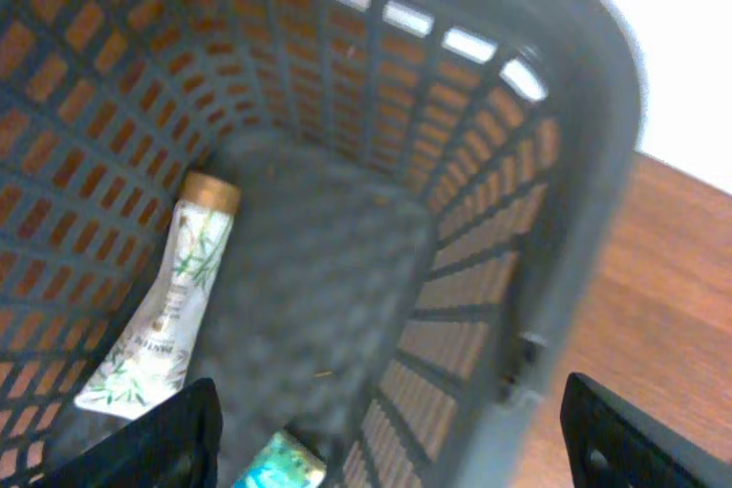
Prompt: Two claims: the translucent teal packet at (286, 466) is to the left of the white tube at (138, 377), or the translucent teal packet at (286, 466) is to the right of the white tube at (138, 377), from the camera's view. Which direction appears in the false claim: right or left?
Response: left

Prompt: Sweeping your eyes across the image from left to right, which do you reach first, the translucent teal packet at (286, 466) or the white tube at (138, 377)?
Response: the white tube

